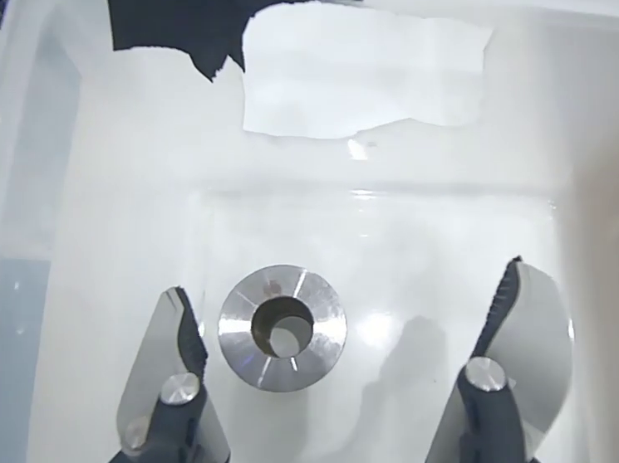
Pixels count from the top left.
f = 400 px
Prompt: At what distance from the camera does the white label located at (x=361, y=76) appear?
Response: 117 mm from the camera.

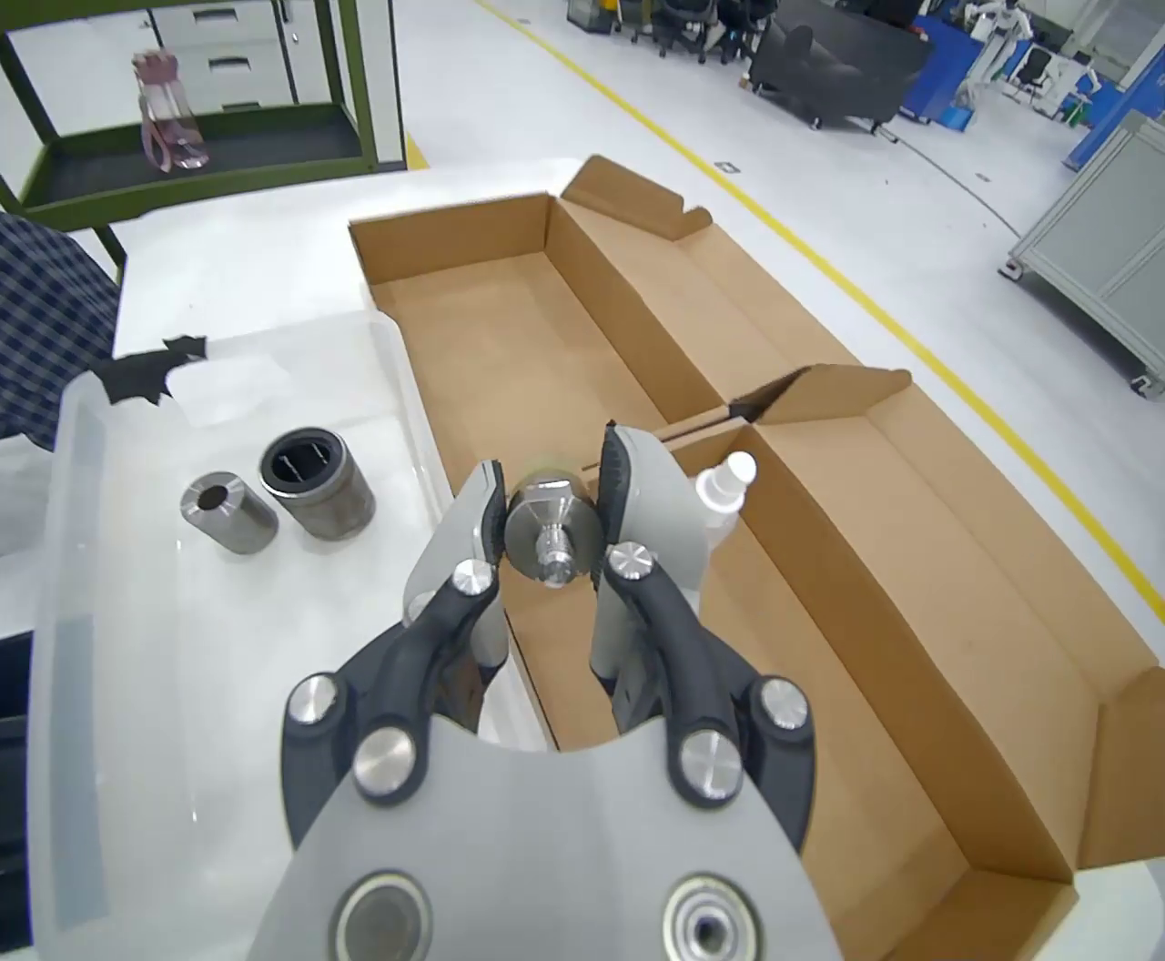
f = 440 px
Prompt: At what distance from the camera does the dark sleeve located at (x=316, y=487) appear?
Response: 255 mm from the camera.

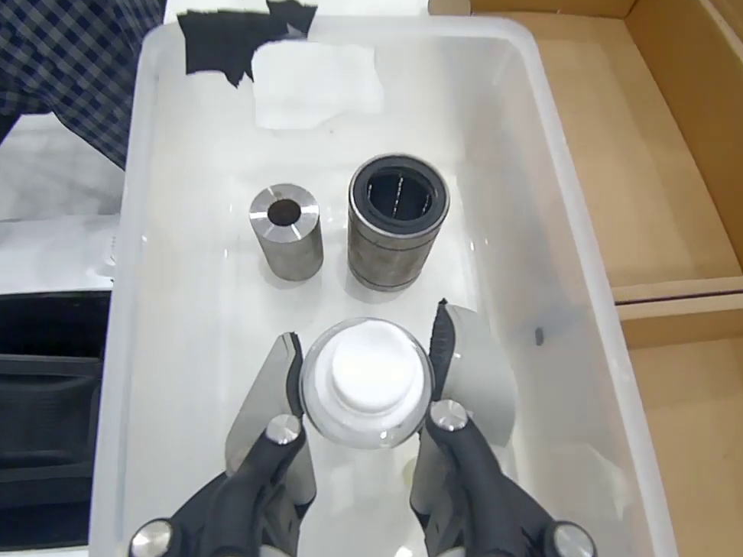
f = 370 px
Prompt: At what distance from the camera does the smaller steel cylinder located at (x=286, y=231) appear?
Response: 197 mm from the camera.

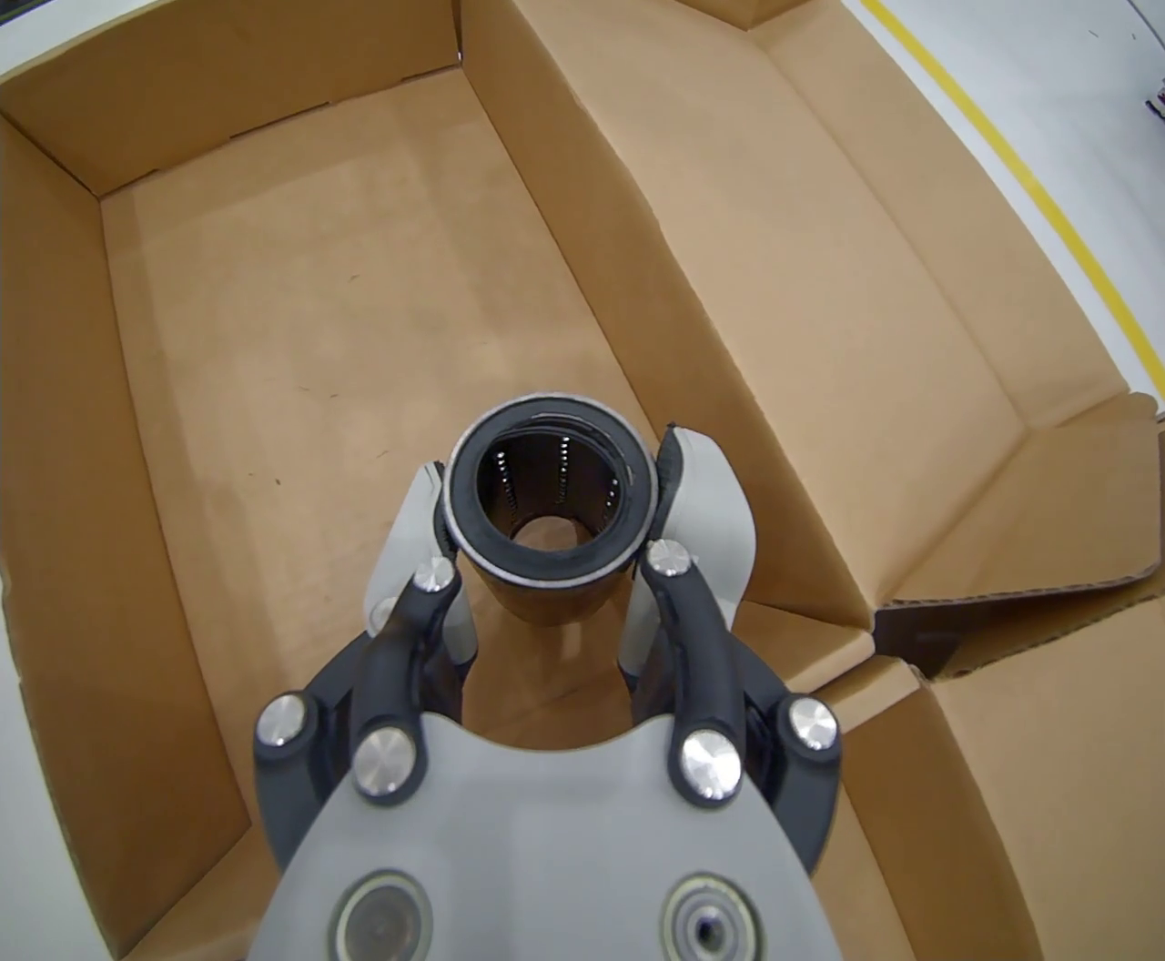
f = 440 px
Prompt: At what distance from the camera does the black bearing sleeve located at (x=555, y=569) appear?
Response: 98 mm from the camera.

